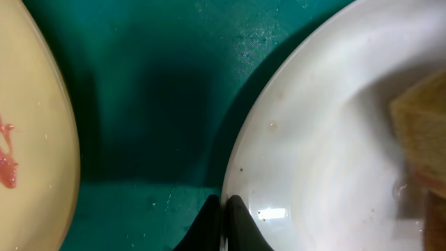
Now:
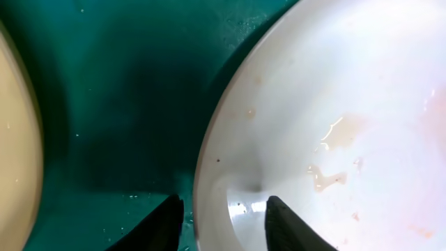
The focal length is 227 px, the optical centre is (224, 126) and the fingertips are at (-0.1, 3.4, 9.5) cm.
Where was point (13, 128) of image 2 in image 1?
[51, 137]
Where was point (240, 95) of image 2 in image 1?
[263, 108]
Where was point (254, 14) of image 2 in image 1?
[276, 33]
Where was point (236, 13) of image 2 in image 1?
[259, 31]
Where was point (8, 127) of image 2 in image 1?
[45, 138]
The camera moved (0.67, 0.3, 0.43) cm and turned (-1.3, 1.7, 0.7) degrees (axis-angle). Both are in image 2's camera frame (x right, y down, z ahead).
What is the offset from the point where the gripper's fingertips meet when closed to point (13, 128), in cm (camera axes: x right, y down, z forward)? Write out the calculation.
Match in image 1: (51, 137)
Lens distortion: small
Without the rotation = (51, 137) rotated by (1.3, -1.7, -0.7) degrees = (40, 134)
Disparity in x = 40 - 13 = 27 px
Pixels from centre = 40 - 224 = -184 px
Depth = (focal length * move right - pixels from centre * move ahead) / disparity = (227 * 0.67 - (-184) * 0.43) / 27 = (152.09 - (-79.12)) / 27 = 231.21 / 27 = 8.6 cm
Right of the camera = (x - centre x) * depth / focal length = (13 - 224) * 8.6 / 227 = -8.0 cm
Down from the camera = (y - centre y) * depth / focal length = (128 - 126) * 8.6 / 227 = 0.1 cm
From the fingertips = (right, down, depth) - fingertips = (-8.0, 0.1, 8.6) - (-0.1, 3.4, 9.5) = (-7.9, -3.3, -0.9) cm
Would the fingertips close on that exact spot? no
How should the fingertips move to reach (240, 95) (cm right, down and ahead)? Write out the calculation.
Match in image 1: (263, 108)
Lens distortion: small
Without the rotation = (263, 108) rotated by (1.3, -1.7, -0.7) degrees = (256, 102)
Disparity in x = 256 - 240 = 16 px
Pixels from centre = 256 - 224 = 32 px
Depth = (focal length * move right - pixels from centre * move ahead) / disparity = (227 * 0.67 - 32 * 0.43) / 16 = (152.09 - 13.76) / 16 = 138.33 / 16 = 8.6 cm
Right of the camera = (x - centre x) * depth / focal length = (240 - 224) * 8.6 / 227 = 0.6 cm
Down from the camera = (y - centre y) * depth / focal length = (95 - 126) * 8.6 / 227 = -1.2 cm
From the fingertips = (right, down, depth) - fingertips = (0.6, -1.2, 8.6) - (-0.1, 3.4, 9.5) = (0.7, -4.6, -0.9) cm
Would the fingertips close on that exact spot? no
